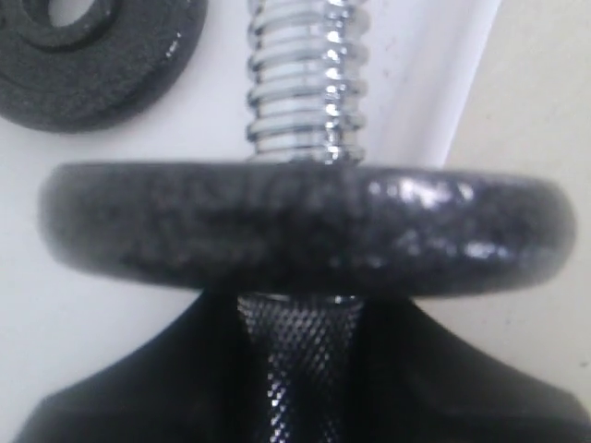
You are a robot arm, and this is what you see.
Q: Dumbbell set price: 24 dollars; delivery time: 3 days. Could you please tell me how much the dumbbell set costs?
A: 24 dollars
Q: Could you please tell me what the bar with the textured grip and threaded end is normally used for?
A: It is normally used as a dumbbell handle for lifting weights during exercise.
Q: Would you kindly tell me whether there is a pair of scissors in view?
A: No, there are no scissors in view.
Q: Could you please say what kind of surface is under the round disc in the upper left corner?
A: A smooth white surface
Q: distance from the black plate at pixel 92,65 to the point at pixel 66,324 in millimetres? Just the number.
A: 93
